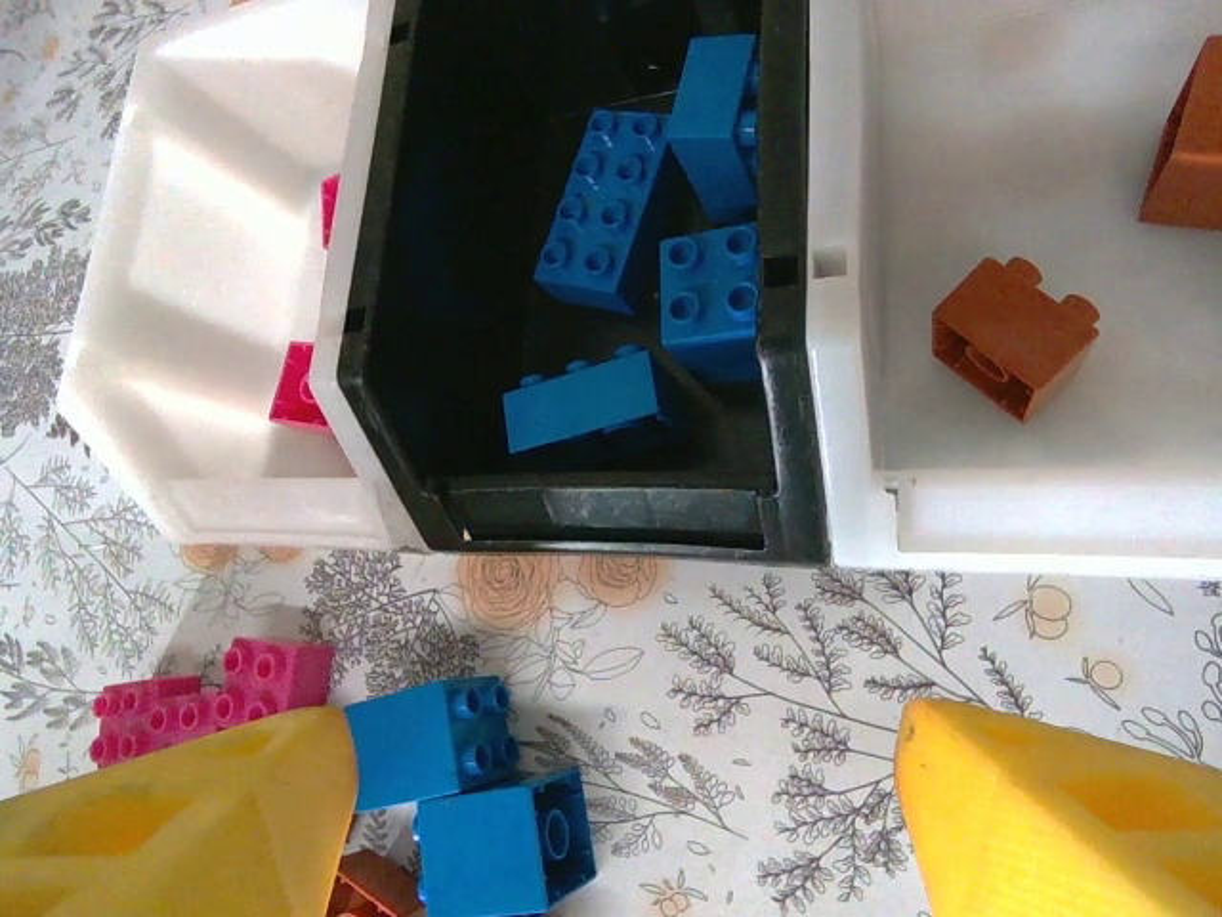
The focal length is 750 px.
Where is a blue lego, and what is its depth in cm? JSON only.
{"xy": [600, 249], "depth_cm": 23.5}
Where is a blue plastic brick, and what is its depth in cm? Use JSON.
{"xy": [506, 851], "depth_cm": 20.0}
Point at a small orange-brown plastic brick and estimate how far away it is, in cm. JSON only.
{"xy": [1016, 342], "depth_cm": 17.4}
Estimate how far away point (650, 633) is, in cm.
23.0
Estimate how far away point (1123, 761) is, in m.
0.07
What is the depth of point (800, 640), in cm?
21.2
